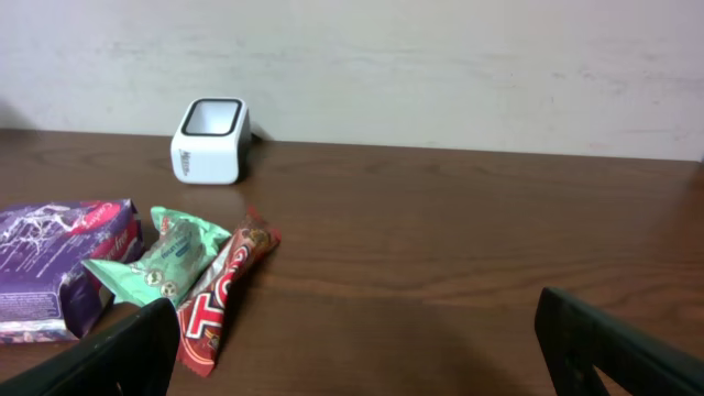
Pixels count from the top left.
Q1. If the image were rotated 180 degrees, which side of the purple foil packet near (55, 232) would the pale green packet near (162, 274) be on, right or left?
A1. left

Q2. Swinging the camera to the right, is the purple foil packet near (55, 232) lost from view earlier or later than the middle of the current shot?
A2. earlier

Q3. If you stood behind the camera looking the way it points, which hand would be on the side of the pale green packet near (162, 274): left or right?
A3. left

